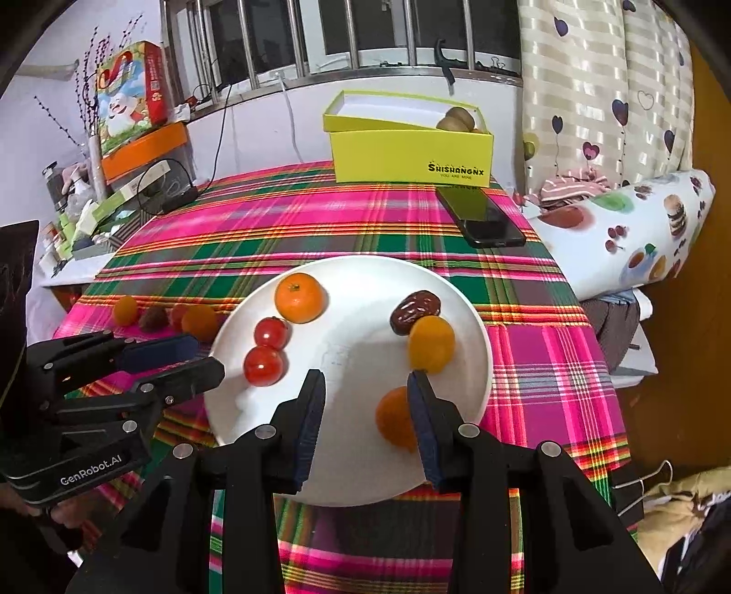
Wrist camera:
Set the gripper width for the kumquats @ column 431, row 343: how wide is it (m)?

About 0.030m.

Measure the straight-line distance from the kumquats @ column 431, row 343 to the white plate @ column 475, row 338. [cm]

About 3.3cm.

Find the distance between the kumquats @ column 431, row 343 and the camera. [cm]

About 16.9cm.

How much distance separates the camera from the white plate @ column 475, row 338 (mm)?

About 175mm.

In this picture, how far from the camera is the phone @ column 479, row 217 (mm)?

About 318mm.

